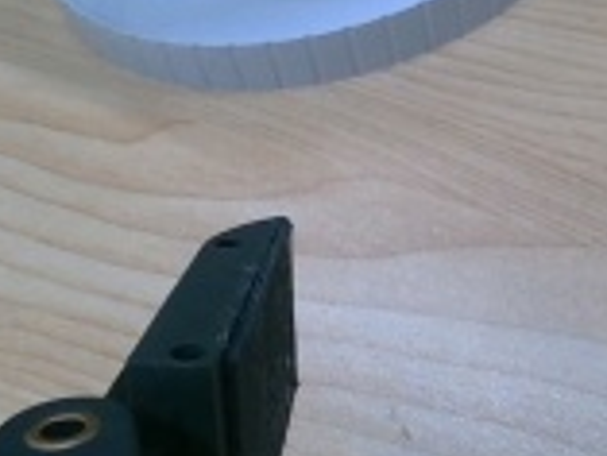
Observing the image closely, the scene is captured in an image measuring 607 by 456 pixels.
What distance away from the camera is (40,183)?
0.225m

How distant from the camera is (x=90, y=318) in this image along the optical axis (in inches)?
7.55

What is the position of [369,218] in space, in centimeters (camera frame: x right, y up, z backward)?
(1.5, 0.2, -19.1)

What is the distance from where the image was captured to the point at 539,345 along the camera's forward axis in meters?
0.160

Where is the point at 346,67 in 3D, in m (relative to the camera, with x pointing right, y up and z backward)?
(0.012, 0.042, -0.221)

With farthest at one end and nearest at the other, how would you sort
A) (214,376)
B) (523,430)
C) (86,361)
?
(86,361) > (523,430) > (214,376)

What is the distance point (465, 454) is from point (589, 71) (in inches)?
4.17

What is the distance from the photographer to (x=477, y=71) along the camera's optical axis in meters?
0.214

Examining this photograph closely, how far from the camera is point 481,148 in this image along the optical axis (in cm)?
19.7

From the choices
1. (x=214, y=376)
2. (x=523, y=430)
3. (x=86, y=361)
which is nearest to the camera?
(x=214, y=376)

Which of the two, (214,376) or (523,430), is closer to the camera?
(214,376)

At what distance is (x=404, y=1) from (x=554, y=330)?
98 mm

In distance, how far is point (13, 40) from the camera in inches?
10.66

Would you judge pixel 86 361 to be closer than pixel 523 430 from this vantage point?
No

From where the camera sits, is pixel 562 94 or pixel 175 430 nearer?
pixel 175 430

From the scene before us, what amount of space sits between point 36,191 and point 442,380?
0.119 meters

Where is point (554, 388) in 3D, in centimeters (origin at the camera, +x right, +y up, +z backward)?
(4.7, -3.0, -15.3)

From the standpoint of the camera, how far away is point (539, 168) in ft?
0.618

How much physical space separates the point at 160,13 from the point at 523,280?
0.129 metres

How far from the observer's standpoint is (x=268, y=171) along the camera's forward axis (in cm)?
20.8

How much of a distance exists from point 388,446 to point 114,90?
0.136 m

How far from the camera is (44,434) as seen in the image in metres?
0.071

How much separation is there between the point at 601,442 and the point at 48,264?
131 millimetres
